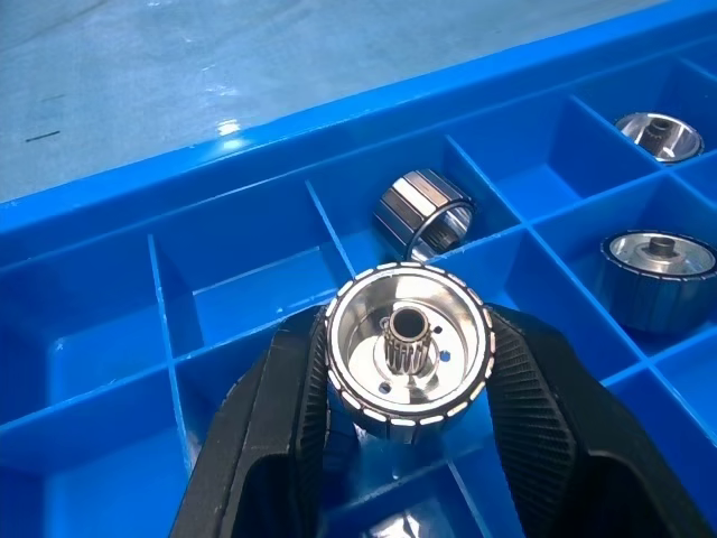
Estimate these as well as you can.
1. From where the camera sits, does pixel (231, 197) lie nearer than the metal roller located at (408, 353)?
No
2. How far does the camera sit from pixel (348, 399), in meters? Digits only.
0.082
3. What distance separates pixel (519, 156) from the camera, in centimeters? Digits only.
18.6
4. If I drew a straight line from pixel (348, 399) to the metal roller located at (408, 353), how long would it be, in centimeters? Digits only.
1.4
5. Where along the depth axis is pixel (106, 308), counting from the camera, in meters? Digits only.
0.153
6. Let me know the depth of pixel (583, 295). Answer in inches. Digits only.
5.0
